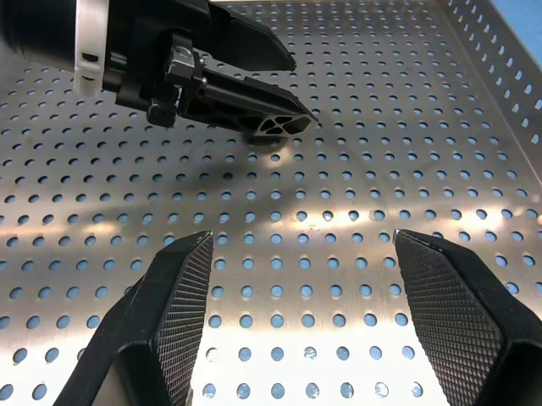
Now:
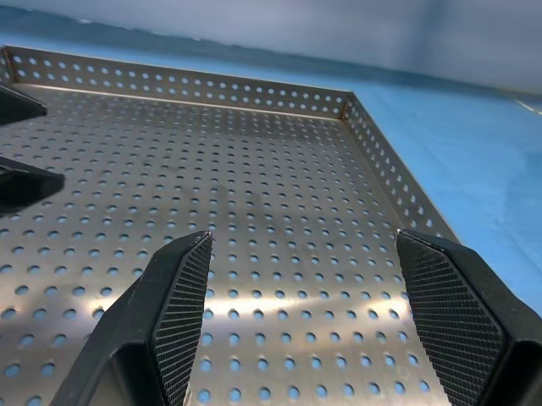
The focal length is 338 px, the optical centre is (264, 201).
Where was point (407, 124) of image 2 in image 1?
out of view
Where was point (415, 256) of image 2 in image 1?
on the gripper
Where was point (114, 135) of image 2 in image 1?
hidden
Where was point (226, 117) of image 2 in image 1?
[284, 12]
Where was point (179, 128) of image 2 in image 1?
hidden
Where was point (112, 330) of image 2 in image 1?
on the gripper
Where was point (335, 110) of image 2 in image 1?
out of view
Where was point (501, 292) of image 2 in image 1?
on the gripper
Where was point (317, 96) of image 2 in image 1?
out of view
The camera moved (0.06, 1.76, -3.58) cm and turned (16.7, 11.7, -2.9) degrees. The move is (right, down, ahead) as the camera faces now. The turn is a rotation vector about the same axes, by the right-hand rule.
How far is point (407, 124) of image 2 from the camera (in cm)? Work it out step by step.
In image 1: out of view, so can't triangulate
Depth by eye ≈ 51.8 cm
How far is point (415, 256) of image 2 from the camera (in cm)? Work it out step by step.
In image 1: it moves with the camera, so can't triangulate
Depth by eye ≈ 9.4 cm
